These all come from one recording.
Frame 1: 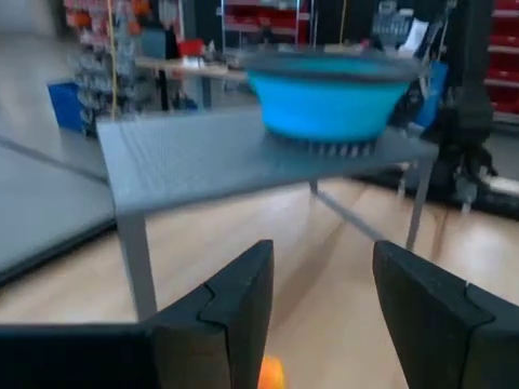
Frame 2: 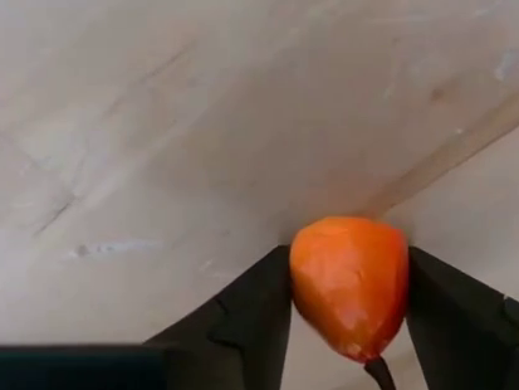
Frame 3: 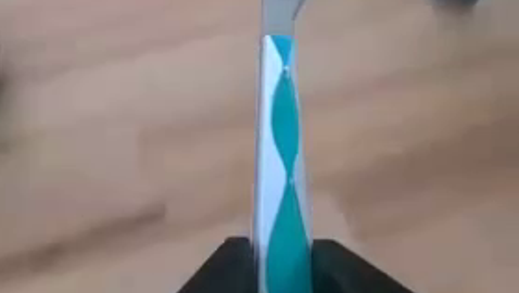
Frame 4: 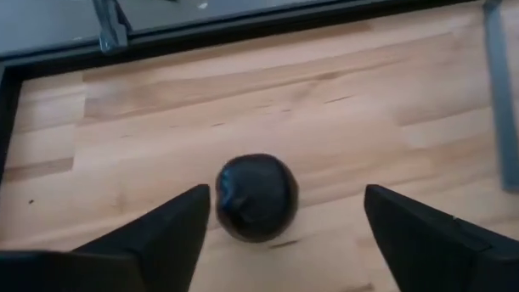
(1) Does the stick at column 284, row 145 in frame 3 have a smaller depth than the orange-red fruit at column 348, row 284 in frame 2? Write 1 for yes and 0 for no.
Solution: 0
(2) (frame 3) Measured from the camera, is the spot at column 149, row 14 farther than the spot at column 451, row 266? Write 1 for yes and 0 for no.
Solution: 1
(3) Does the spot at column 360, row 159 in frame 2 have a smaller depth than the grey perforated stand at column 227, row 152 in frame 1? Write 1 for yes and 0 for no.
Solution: 1
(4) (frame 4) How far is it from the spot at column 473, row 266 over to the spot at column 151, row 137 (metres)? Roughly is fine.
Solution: 0.2
